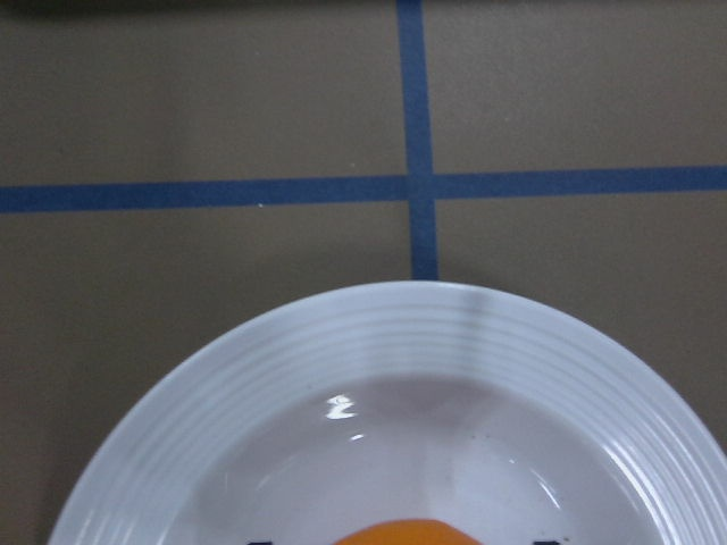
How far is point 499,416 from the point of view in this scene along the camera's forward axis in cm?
16.8

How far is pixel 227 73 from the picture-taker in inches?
7.77

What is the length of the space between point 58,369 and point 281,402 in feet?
0.28

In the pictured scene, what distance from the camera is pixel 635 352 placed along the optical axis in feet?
0.64

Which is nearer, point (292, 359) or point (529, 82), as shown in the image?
point (292, 359)

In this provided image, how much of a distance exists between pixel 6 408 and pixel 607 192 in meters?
0.23

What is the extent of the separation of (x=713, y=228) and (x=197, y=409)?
19.7 cm

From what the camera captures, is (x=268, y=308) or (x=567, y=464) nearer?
(x=567, y=464)

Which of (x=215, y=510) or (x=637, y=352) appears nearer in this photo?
(x=215, y=510)

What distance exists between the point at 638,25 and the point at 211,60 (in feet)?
0.55

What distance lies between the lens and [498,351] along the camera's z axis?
0.16m

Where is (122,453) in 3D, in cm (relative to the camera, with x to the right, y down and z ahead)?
(-6.9, 5.1, 15.0)

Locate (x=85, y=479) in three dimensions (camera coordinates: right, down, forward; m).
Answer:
(-0.078, 0.058, 0.149)

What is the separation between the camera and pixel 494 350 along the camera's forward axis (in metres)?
0.16

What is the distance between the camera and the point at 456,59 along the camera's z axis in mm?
202

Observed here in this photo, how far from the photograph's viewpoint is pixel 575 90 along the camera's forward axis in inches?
8.01

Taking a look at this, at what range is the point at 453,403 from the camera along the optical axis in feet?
0.55

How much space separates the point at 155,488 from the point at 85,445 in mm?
46

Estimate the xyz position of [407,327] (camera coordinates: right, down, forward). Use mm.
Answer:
(13, 16, 159)

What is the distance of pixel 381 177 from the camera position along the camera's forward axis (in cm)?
19.7

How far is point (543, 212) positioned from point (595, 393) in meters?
0.07
